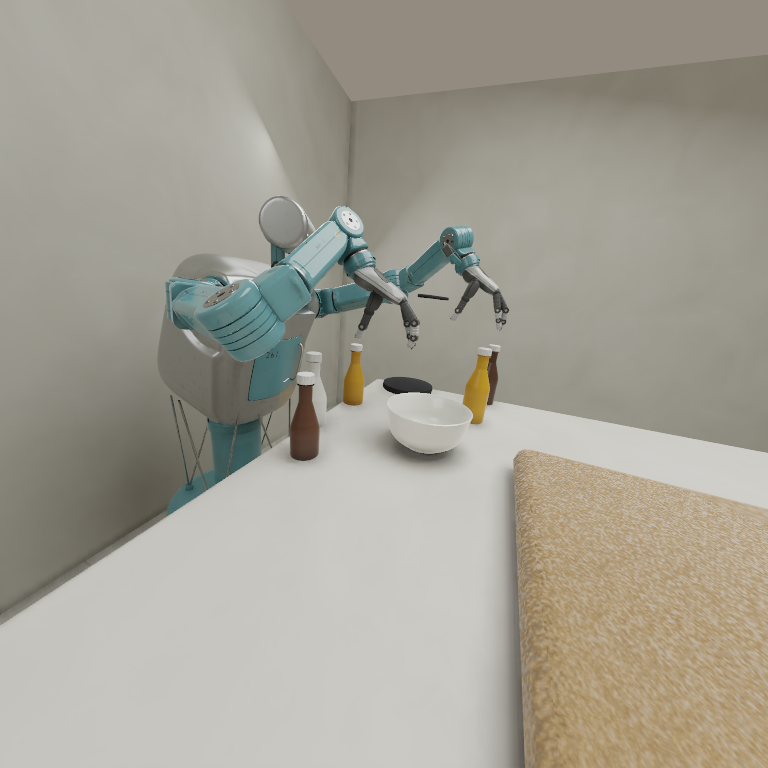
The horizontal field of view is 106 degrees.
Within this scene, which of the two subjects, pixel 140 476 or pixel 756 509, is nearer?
pixel 756 509

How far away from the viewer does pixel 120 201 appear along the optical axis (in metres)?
0.957

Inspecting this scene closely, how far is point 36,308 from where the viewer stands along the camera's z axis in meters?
0.823

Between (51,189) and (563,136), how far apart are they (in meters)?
2.442

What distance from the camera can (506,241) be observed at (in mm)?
1996

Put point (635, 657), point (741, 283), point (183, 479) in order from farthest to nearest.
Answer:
1. point (741, 283)
2. point (183, 479)
3. point (635, 657)

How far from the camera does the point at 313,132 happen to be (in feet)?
5.836

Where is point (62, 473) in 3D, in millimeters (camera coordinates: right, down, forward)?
(-1052, 293, 945)

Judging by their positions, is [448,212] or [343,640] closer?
[343,640]

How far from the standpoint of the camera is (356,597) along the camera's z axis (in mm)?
302

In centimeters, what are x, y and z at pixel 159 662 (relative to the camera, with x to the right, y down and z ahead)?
(-18.4, 22.8, 23.6)

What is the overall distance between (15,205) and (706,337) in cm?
312.1

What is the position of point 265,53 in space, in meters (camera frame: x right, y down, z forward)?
(-0.560, -1.562, 1.365)

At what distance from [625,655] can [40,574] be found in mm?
1543

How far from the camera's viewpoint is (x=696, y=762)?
17.3 cm

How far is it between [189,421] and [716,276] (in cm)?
298.6

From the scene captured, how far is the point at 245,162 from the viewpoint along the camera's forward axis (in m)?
1.371

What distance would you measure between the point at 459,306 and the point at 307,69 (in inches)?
75.25

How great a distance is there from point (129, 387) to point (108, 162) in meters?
0.737

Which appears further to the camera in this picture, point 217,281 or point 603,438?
point 603,438

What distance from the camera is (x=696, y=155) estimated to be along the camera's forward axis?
1600 mm

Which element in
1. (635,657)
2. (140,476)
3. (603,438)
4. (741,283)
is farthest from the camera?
(741,283)

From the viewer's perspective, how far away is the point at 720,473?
2.099ft
